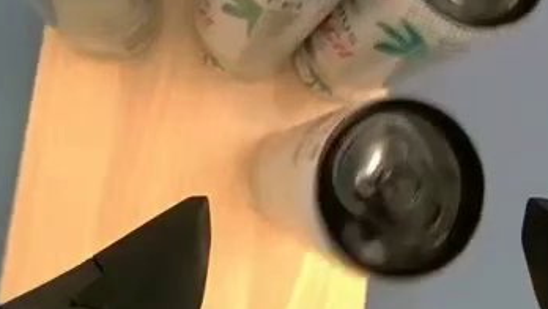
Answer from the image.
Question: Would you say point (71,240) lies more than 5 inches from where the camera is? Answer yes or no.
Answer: yes

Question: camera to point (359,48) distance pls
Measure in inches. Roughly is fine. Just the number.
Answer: 8

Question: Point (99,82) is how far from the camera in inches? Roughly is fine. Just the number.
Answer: 12

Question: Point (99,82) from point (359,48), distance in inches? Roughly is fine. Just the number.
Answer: 6

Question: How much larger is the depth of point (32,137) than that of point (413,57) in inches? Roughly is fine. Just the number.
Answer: 4

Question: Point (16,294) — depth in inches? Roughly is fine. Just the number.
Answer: 11

